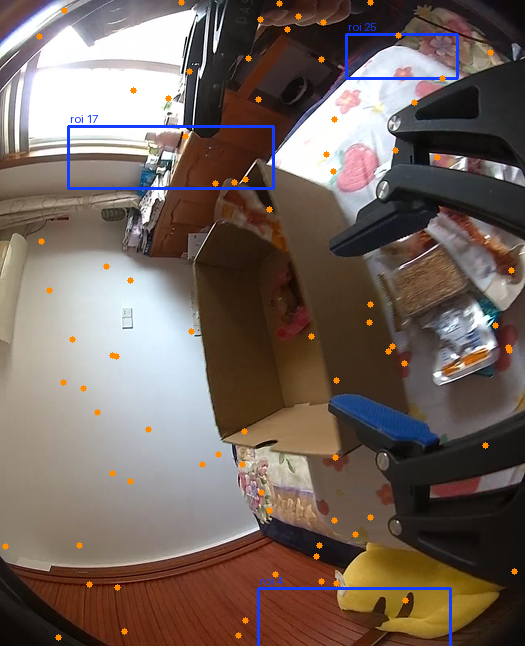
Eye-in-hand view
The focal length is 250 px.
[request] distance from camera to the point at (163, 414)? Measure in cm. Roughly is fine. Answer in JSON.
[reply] {"estimate_cm": 163}
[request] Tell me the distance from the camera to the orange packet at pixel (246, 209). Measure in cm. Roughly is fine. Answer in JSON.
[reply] {"estimate_cm": 30}
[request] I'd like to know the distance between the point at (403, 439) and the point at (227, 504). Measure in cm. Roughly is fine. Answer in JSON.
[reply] {"estimate_cm": 210}
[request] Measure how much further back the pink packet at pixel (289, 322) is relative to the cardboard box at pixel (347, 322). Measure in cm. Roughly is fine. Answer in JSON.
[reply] {"estimate_cm": 16}
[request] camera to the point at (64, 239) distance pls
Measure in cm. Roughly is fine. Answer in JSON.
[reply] {"estimate_cm": 153}
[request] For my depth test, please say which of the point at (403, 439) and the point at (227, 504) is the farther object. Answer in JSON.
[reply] {"estimate": "point at (227, 504)"}
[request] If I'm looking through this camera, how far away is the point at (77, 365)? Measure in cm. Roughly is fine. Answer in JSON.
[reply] {"estimate_cm": 138}
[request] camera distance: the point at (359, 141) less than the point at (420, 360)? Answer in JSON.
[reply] {"estimate": false}
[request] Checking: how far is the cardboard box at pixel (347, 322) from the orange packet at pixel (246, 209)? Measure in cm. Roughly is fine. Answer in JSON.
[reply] {"estimate_cm": 20}
